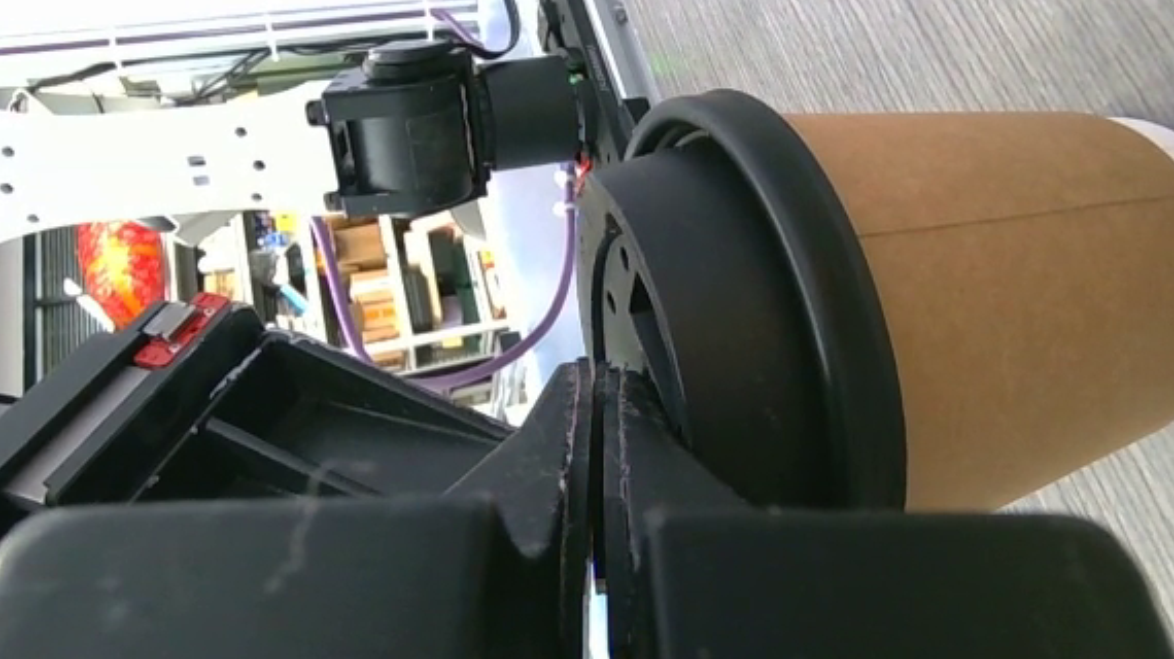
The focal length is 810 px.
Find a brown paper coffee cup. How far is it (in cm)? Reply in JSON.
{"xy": [1059, 264], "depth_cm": 11.4}
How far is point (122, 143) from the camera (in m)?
0.387
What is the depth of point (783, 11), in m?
0.266
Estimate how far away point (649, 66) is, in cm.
39.2
